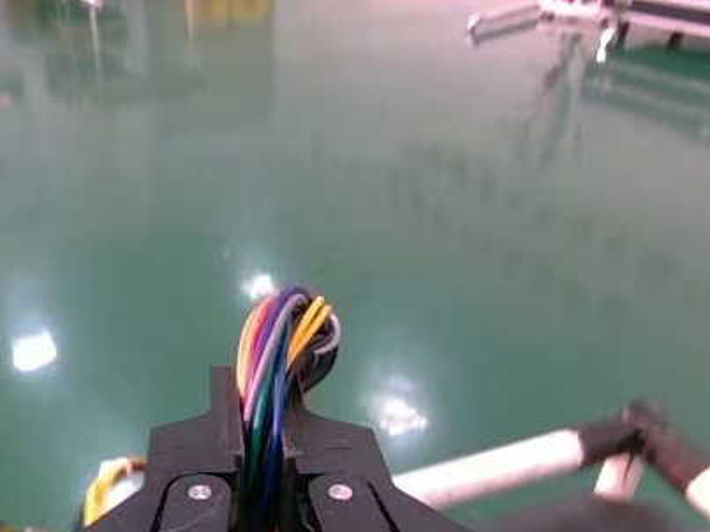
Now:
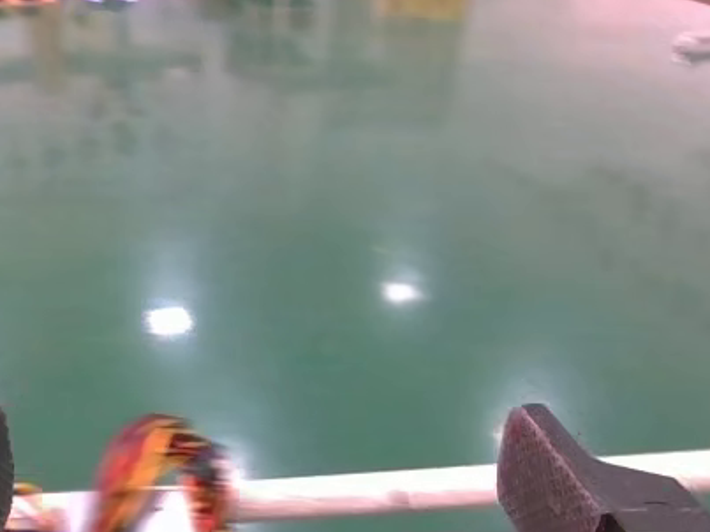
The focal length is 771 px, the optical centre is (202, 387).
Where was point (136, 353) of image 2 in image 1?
[0, 395]
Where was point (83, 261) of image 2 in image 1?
out of view
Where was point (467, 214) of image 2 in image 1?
[303, 208]
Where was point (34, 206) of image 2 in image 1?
out of view
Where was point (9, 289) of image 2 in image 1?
out of view
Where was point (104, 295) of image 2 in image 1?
out of view
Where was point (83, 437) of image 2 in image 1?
out of view
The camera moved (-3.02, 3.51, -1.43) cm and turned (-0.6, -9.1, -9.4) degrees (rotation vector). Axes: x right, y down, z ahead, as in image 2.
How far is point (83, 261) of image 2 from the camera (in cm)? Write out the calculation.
Match in image 1: out of view, so can't triangulate
Estimated depth ≈ 246.0 cm
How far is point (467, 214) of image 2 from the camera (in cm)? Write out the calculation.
Match in image 1: (303, 208)
Lens distortion: small
Without the rotation = (303, 208) rotated by (0.6, 9.1, 9.4) degrees = (461, 223)
Parallax in y = 223 - 214 = 9 px, too small to triangulate
Estimated depth ≈ 272.6 cm
